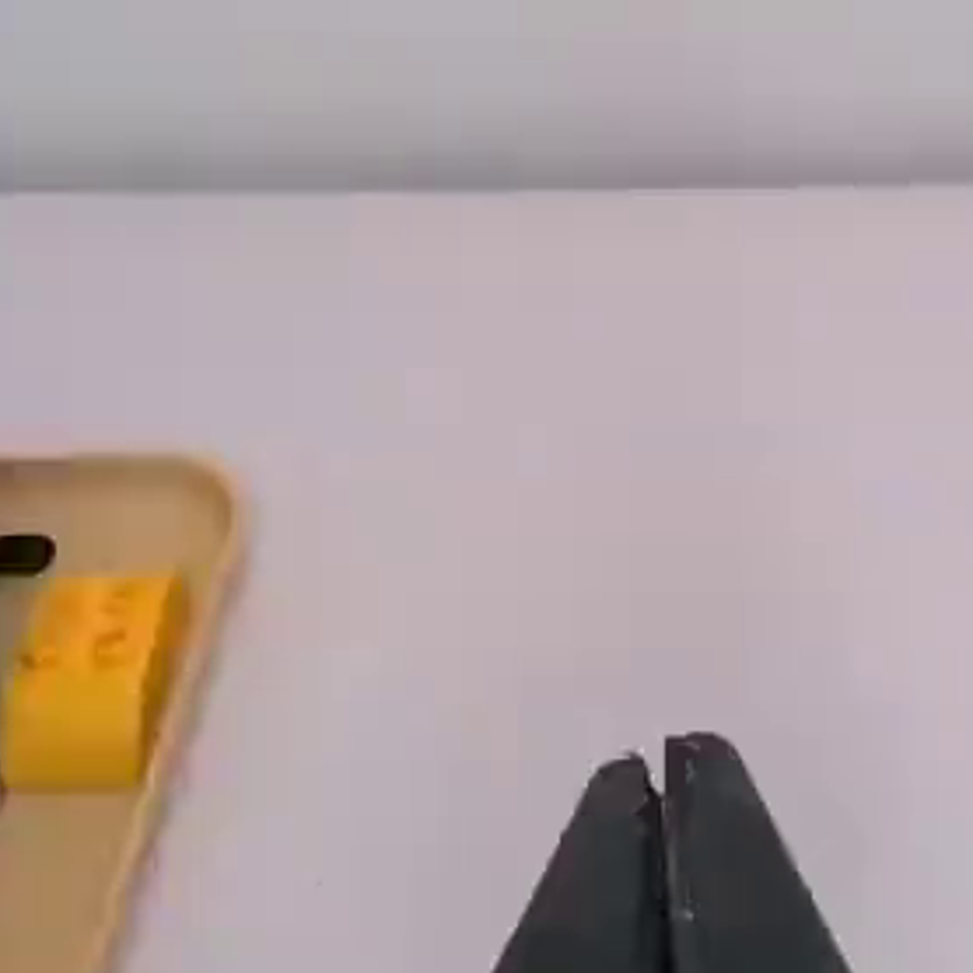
Query: What's the end-to-end length of the yellow block?
Result: 52 mm
Query: Quick check: the yellow block wider than 70 mm?
Result: no
Query: If I'm looking through this camera, how far away is the yellow block?
Result: 315 mm
